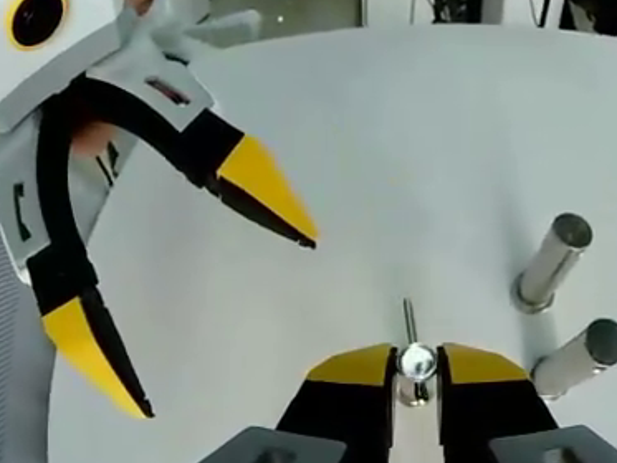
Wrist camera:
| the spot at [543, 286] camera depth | 14 centimeters |
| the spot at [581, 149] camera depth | 21 centimeters |
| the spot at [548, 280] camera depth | 14 centimeters |
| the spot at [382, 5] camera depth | 154 centimeters |
